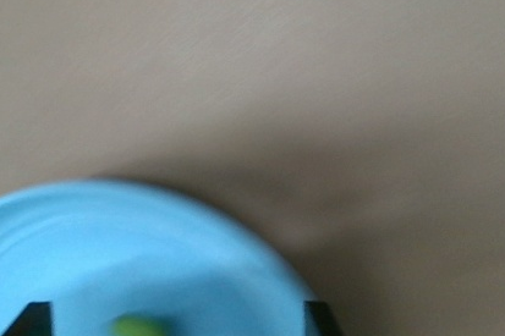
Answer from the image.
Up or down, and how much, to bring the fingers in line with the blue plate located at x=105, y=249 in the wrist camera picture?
Up 0.011 m
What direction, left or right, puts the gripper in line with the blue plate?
Left
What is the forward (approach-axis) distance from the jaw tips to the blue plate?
0.035 m
